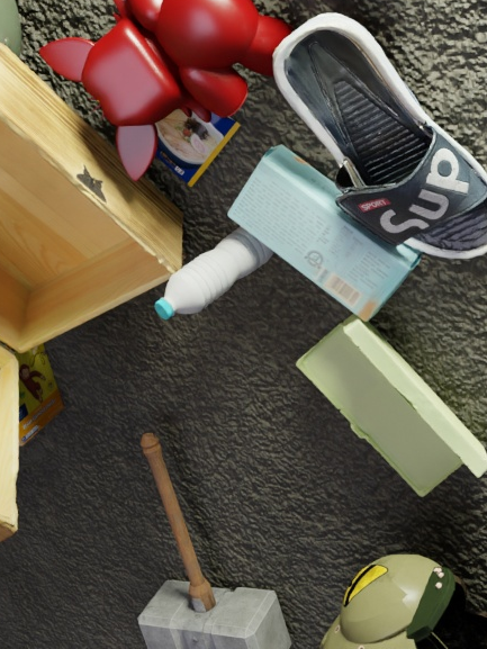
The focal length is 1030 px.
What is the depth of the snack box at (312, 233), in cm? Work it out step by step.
Endpoints: (250, 175), (398, 288)
Real span ≈ 17.6 cm
Apparent span = √((398 − 250)² + (288 − 175)²) = 186 px
Depth = focal length × real span / apparent span = 1030 × 17.6 / 186 = 97.5 cm
